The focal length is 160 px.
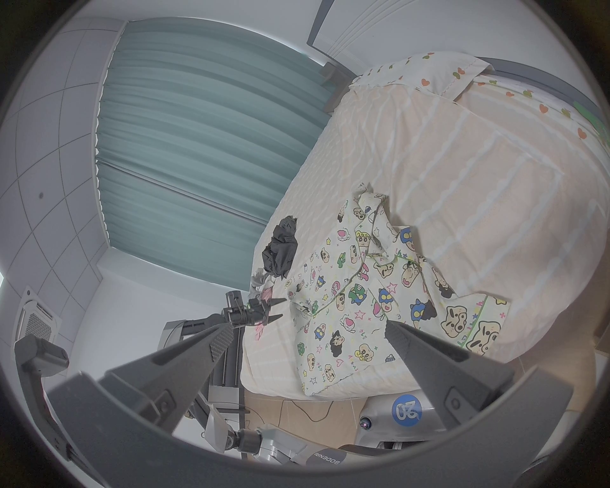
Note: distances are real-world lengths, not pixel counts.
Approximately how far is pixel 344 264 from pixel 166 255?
286.8 centimetres

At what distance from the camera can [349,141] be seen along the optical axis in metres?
0.598

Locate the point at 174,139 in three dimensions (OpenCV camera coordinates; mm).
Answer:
(-1289, -1037, 1186)

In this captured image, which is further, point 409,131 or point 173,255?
point 173,255

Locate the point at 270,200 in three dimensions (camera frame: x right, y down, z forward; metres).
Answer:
(-0.394, -0.501, 1.830)

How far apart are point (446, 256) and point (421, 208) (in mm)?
118

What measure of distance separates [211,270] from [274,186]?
1.777m

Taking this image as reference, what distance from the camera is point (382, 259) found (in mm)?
332

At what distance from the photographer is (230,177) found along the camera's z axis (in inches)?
62.11

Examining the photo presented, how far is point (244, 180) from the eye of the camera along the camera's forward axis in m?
1.628

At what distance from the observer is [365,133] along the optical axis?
1.506 ft

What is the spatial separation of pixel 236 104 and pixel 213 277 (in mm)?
2525

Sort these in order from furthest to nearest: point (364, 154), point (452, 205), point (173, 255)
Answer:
point (173, 255) > point (364, 154) > point (452, 205)

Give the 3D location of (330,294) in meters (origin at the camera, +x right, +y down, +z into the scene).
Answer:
(0.079, 0.151, 0.485)

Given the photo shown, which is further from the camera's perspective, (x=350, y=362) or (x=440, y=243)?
(x=350, y=362)

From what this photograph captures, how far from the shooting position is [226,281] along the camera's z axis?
2.703m

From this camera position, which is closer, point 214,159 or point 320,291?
point 320,291

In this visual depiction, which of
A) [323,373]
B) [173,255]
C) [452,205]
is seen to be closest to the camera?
[452,205]

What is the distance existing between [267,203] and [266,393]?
173.6cm

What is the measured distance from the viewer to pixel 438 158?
26.8cm

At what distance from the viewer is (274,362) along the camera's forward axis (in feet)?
2.110

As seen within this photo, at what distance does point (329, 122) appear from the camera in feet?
3.417

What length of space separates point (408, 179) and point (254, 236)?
2.019m
